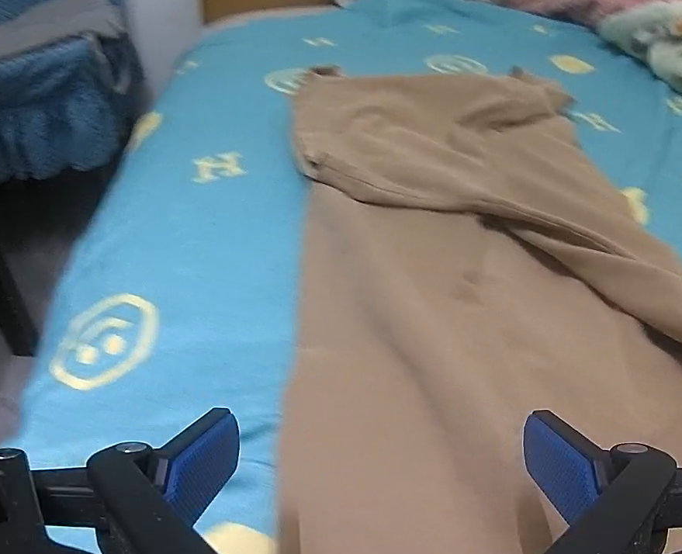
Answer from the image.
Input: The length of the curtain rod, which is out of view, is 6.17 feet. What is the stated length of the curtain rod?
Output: The stated length of the curtain rod is 6.17 feet.
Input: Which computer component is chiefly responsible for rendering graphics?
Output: The graphics processing unit (GPU).
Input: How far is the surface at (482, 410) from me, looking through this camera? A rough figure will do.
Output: Its depth is about 243 millimeters.
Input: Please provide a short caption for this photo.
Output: A gripper is positioned over a piece of brown fabric spread on blue patterned bedding.
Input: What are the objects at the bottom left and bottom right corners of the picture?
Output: They are the black gripper fingers with blue textured pads.
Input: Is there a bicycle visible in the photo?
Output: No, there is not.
